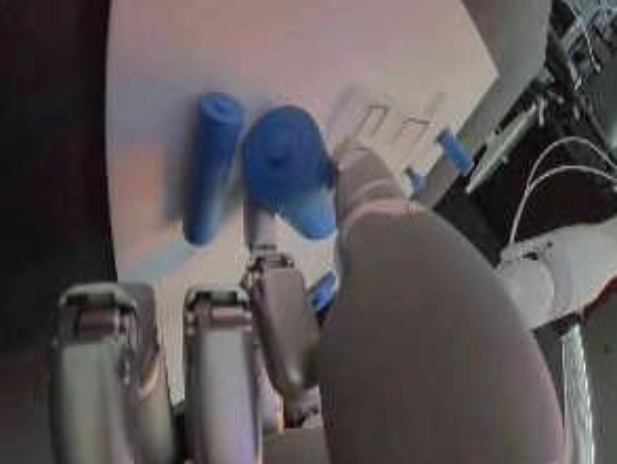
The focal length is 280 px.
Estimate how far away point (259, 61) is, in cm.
8.7
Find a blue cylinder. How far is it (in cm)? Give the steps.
Pixel: (217, 162)
Endpoints: (203, 243), (222, 93)
Span in pixels = sqrt((222 - 203)**2 + (243 - 93)**2) = 151 px
Physical span ~ 4.7 cm
Depth = focal length * physical span / span in pixels = 280 * 4.7 / 151 = 8.7 cm
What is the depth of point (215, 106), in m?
0.078
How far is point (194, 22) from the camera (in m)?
0.062
